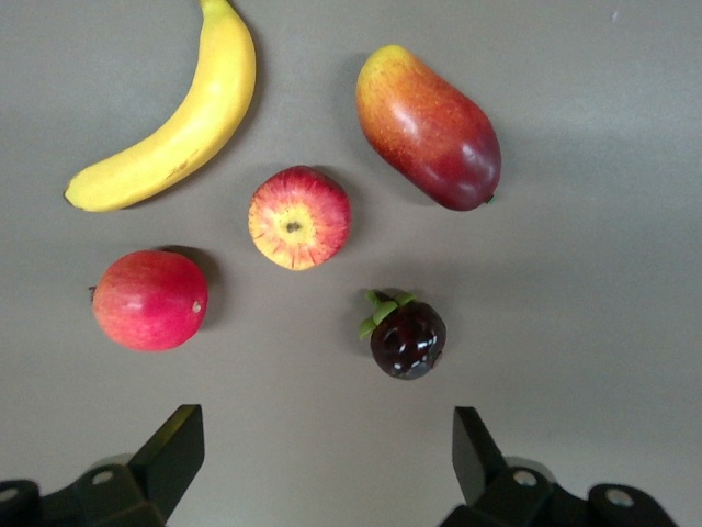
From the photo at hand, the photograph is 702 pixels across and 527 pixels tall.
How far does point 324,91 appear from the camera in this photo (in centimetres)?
31.0

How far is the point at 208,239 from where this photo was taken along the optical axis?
1.142ft

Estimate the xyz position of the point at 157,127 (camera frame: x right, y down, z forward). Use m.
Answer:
(-0.151, -0.107, 0.323)

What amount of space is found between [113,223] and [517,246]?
32.9cm

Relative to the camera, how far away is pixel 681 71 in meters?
0.297

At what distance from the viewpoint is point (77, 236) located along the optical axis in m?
0.352

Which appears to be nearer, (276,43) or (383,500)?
(276,43)

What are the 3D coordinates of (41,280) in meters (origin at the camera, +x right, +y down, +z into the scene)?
(-0.272, 0.011, 0.365)

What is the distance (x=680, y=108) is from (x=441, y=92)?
0.186m

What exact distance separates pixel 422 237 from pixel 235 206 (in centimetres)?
15.2

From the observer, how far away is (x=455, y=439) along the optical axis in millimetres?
149

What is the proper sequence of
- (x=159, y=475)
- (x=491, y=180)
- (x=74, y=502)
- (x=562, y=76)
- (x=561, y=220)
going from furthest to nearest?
(x=561, y=220) > (x=562, y=76) > (x=491, y=180) > (x=159, y=475) > (x=74, y=502)

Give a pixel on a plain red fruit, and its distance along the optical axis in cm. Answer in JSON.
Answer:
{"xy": [149, 300], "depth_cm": 29.3}

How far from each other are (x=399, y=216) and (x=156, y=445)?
0.824ft

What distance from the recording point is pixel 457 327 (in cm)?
36.3

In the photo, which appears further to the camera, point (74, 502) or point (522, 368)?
point (522, 368)

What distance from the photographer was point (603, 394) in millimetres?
378

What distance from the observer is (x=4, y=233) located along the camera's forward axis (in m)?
0.353
